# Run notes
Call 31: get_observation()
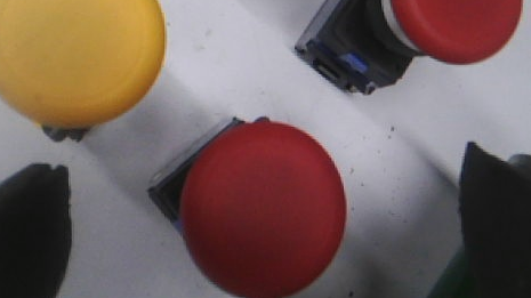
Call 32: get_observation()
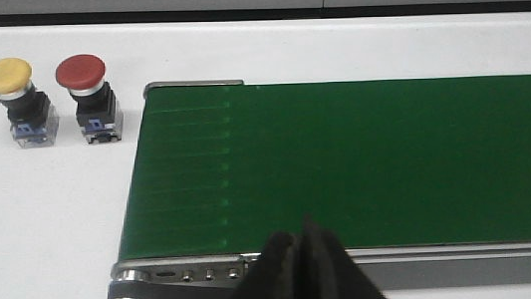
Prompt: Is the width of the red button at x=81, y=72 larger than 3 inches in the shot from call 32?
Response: no

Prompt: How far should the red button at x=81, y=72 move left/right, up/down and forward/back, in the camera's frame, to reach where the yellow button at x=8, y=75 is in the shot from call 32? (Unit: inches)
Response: left by 2.2 inches, then down by 0.1 inches, then back by 0.1 inches

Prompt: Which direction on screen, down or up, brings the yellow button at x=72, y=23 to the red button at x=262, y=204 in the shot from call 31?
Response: down

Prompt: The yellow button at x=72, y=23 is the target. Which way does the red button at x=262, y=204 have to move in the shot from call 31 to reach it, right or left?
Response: left

